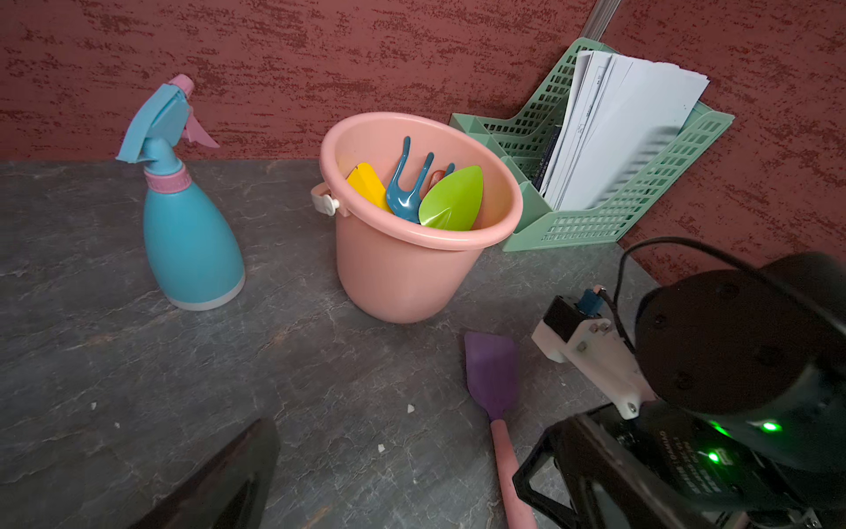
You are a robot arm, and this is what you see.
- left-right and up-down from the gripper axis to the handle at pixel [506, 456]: Right 9 centimetres / down 22 centimetres.
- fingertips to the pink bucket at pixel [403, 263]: 20 centimetres.
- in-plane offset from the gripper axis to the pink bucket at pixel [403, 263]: To center the pink bucket at pixel [403, 263] on the tool axis, the gripper moves 2 centimetres to the left and 4 centimetres down.
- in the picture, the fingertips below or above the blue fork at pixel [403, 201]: Below.
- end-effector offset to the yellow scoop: Left 7 centimetres / up 1 centimetre / forward 32 centimetres.
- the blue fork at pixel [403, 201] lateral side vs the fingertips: Left.
